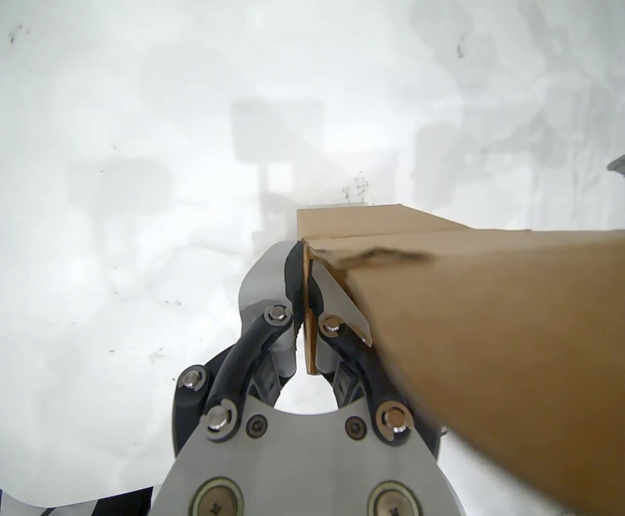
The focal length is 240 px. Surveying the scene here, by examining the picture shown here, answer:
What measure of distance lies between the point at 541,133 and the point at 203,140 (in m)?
0.313

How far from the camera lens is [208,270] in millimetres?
204

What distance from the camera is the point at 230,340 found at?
23.4 cm

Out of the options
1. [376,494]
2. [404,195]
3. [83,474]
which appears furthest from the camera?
[83,474]

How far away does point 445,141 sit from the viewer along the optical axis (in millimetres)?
198

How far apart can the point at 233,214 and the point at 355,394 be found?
16.2cm

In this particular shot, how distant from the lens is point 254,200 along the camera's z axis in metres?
0.190

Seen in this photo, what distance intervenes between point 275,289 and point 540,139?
0.302 m

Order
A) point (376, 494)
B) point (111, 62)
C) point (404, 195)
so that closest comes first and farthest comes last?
point (376, 494)
point (111, 62)
point (404, 195)

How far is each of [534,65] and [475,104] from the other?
75 mm

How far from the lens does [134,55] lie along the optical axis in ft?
0.469

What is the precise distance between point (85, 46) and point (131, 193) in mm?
99

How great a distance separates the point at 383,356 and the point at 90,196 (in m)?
0.224

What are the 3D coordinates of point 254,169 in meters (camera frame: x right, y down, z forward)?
(-0.039, -0.074, 0.182)

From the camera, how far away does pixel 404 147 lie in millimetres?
195

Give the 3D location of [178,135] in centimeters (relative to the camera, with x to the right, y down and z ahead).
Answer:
(-9.1, -9.3, 16.5)

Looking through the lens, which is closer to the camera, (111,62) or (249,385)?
(249,385)

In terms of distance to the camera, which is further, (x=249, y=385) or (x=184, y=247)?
(x=184, y=247)

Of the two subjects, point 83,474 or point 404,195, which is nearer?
point 404,195

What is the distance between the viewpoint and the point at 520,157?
0.705 ft

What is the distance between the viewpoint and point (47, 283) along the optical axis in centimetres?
18.3

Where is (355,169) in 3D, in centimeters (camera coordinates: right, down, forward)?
(4.3, -7.9, 19.5)

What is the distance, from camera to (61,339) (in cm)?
20.2
